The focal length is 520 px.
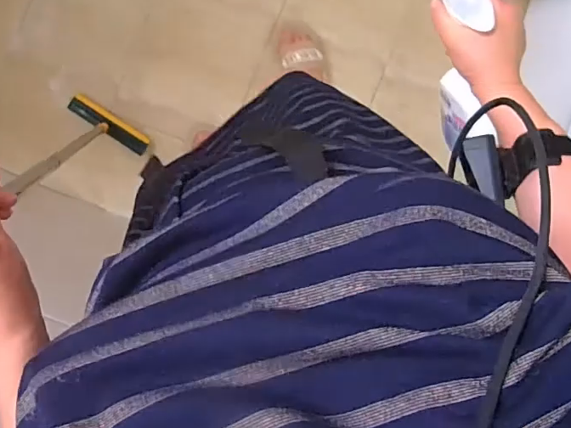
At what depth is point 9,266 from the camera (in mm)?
311

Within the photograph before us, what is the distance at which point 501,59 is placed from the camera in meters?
0.43

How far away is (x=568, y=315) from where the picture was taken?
0.638 feet

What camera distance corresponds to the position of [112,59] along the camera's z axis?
1.17 meters

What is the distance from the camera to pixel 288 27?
1.22 metres

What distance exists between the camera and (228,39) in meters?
1.20

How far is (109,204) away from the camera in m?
1.22

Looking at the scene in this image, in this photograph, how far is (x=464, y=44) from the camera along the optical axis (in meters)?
0.43
